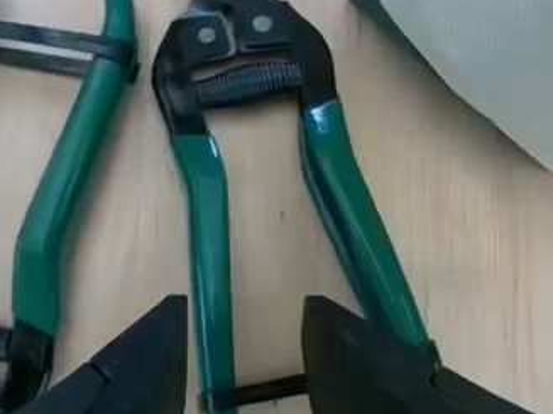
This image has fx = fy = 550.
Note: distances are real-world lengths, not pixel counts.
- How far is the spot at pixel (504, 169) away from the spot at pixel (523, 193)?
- 0.8 cm.
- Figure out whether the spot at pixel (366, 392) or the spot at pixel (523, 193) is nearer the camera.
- The spot at pixel (366, 392).
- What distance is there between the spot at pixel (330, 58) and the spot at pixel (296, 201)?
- 3.8 cm.
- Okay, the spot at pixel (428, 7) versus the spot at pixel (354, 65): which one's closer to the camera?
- The spot at pixel (428, 7).
